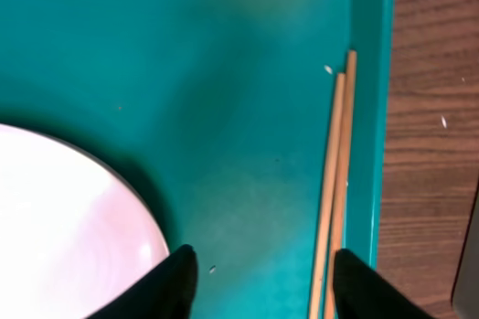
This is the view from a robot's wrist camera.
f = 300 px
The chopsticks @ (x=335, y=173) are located 0.100 m from the end effector's fingertips.
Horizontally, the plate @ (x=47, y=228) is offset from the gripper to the left.
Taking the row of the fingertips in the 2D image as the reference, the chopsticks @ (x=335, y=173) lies above it.
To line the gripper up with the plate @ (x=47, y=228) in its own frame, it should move 0.132 m left and 0.047 m down.
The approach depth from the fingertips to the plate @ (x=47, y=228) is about 0.070 m.
